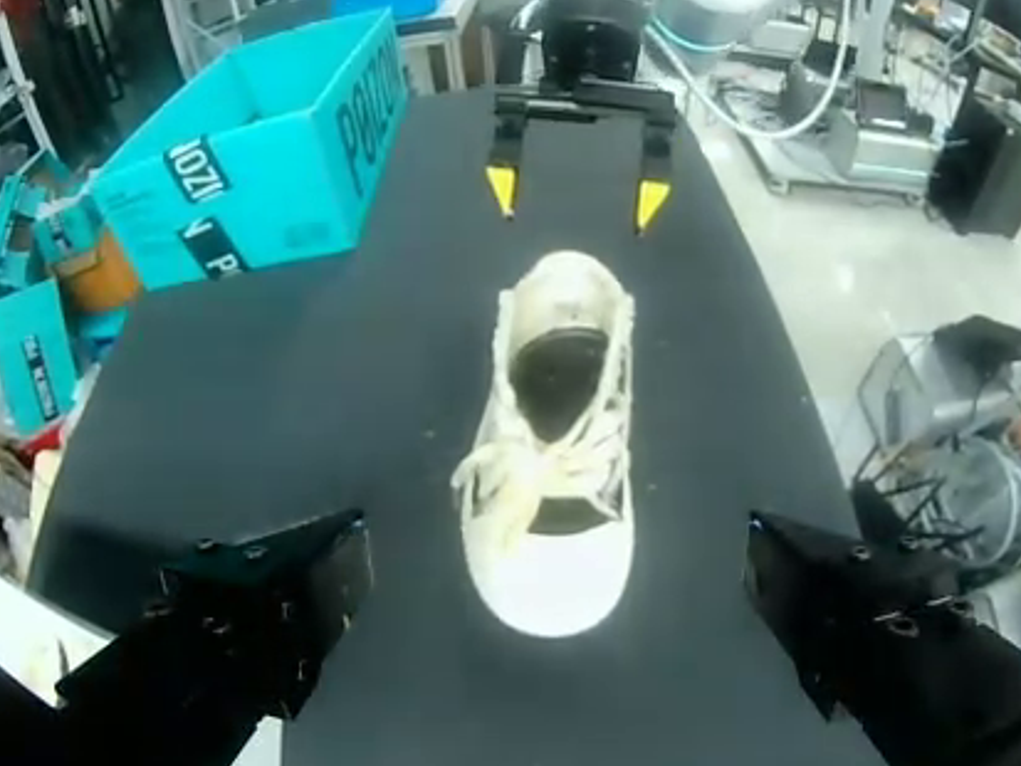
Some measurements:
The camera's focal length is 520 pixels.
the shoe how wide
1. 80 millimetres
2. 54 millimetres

1

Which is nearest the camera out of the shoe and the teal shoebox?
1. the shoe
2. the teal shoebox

1

